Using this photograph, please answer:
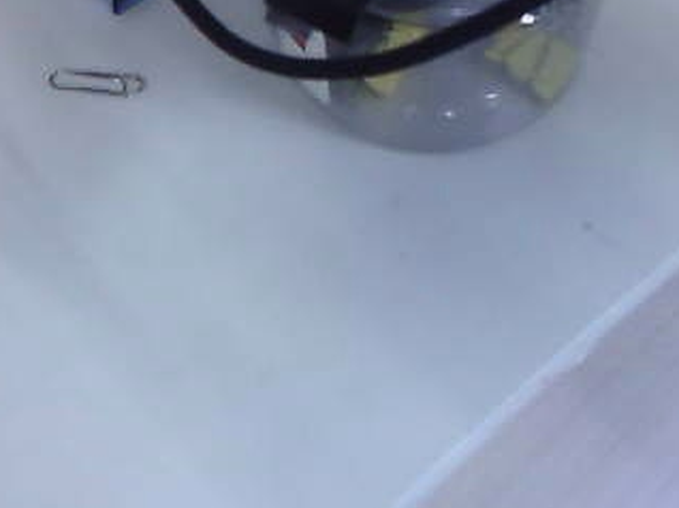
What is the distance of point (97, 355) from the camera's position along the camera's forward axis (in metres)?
0.26

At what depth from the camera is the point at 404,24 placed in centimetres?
23.5

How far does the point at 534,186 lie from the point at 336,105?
64 mm

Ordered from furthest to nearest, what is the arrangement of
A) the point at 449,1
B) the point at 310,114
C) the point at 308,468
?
the point at 310,114 → the point at 308,468 → the point at 449,1

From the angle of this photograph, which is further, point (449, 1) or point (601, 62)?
point (601, 62)

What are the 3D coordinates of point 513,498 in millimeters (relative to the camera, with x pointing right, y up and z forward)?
(55, -77, 301)

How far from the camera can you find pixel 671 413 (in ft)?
1.02

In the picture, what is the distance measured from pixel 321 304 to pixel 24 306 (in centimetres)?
7.9

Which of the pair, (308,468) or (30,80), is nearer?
(308,468)

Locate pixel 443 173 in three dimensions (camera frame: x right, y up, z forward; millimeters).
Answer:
(30, 24, 283)

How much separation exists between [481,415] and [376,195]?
2.80 inches

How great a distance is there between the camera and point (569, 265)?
0.27 metres

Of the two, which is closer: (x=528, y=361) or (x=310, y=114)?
(x=528, y=361)

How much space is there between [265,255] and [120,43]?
8.6 cm

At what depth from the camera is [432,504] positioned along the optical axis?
11.86 inches

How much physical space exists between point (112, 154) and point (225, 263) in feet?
0.16

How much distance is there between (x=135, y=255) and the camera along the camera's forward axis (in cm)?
27.5

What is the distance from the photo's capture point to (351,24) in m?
0.22

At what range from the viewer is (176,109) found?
0.29 meters

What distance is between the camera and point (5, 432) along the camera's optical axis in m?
0.26

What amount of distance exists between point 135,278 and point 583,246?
126 mm

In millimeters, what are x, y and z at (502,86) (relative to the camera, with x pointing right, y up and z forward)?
(46, 47, 270)

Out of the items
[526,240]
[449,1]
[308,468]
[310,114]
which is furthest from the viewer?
[310,114]
